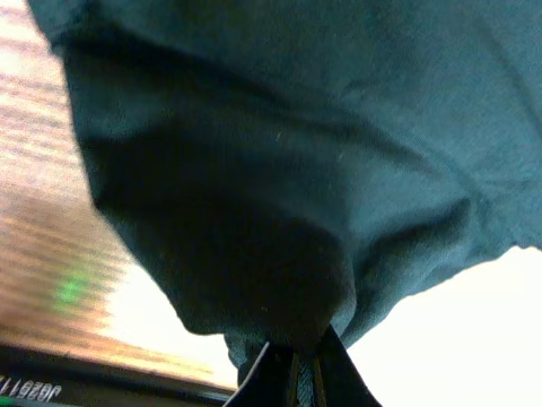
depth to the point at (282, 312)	10cm
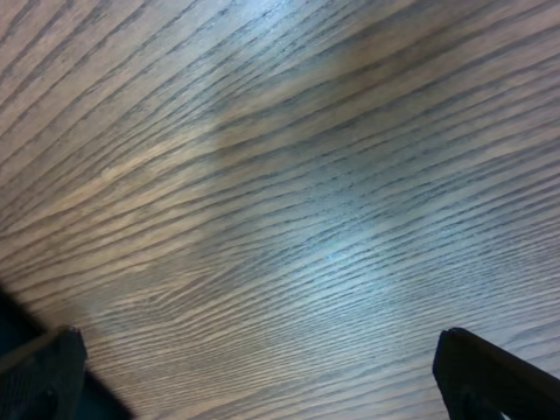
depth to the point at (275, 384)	24cm
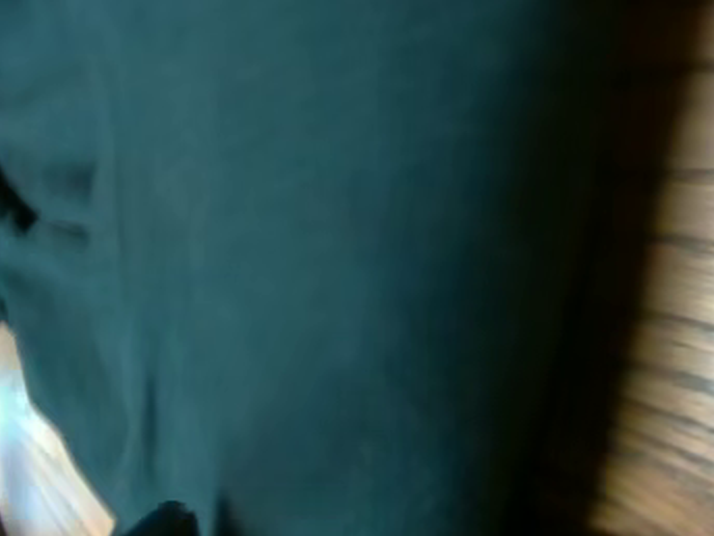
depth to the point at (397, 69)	8cm
